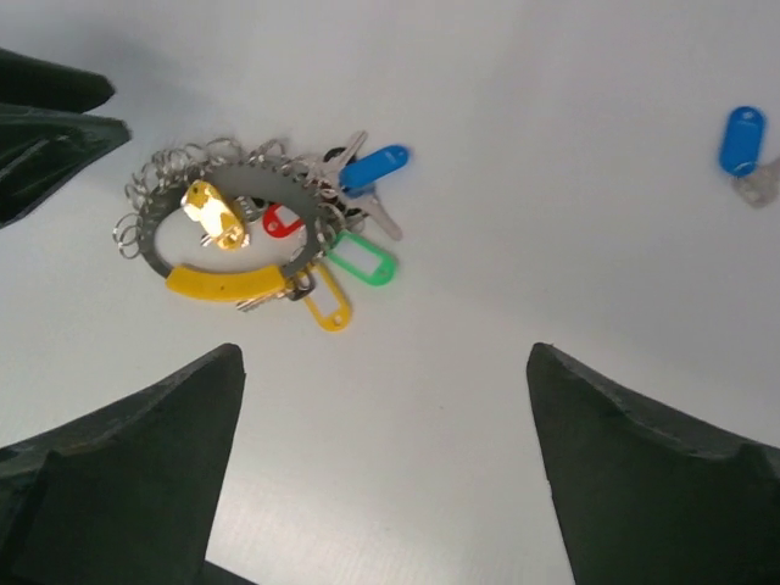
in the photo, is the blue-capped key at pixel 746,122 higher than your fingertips Yes.
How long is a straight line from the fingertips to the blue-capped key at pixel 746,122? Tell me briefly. The blue-capped key at pixel 746,122 is 30.7cm away.
